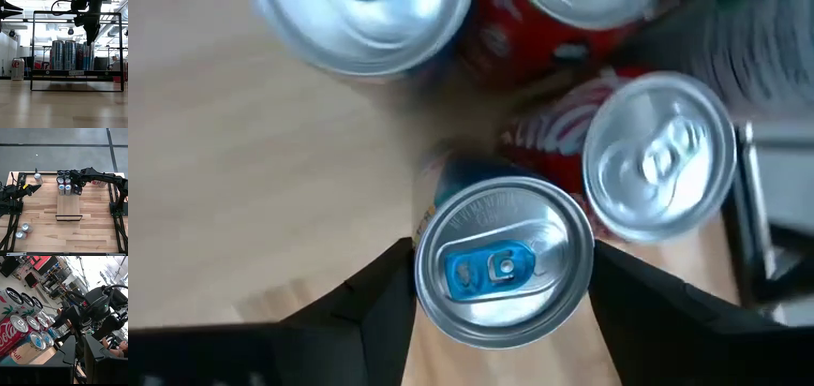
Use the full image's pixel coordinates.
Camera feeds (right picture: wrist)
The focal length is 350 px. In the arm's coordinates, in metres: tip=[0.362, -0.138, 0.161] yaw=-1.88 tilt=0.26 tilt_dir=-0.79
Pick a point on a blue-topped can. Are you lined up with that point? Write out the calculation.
Blue-topped can: pixel (503, 263)
Going straight down, the gripper lands at: (510, 251)
Gap right in the picture ≈ -0.006 m
Gap up in the picture ≈ 0.001 m
Picture right, in the arm's axes = (cos(yaw), sin(yaw)) = (cos(-1.88), sin(-1.88)) = (-0.304, -0.953)
Picture up, in the arm's axes = (-sin(yaw), cos(yaw)) = (0.953, -0.304)
Move = gap right × picture right + gap up × picture up = -0.006 × (-0.304, -0.953) + 0.001 × (0.953, -0.304) = (0.003, 0.005) m
Target = tip + move = (0.362, -0.138) + (0.003, 0.005) = (0.365, -0.133) m
Distance to move = √(0.003² + 0.005²) = 0.006 m
Lined up (within 0.02 m)? 0.006 < 0.02, so yes
